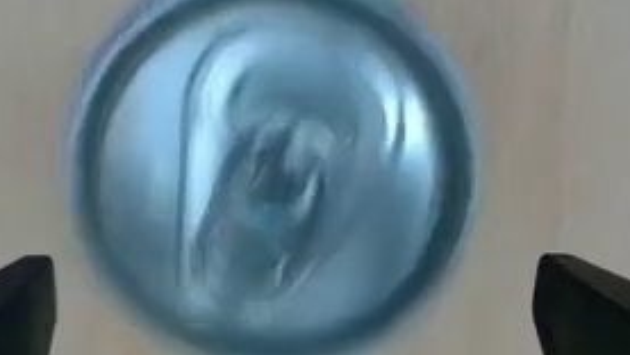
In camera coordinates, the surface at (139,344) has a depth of 8.7 in.
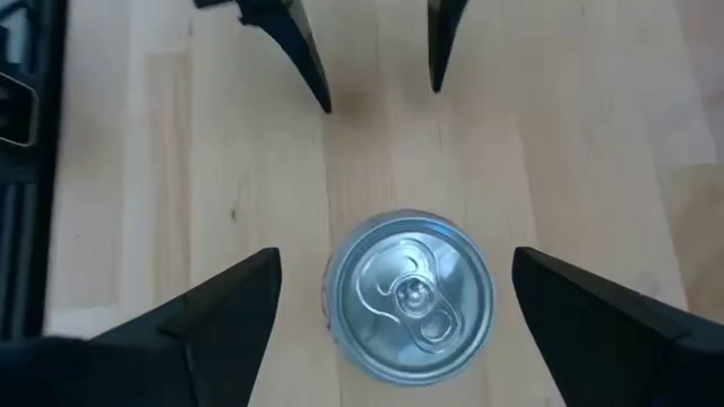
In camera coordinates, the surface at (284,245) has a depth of 9.6 in.
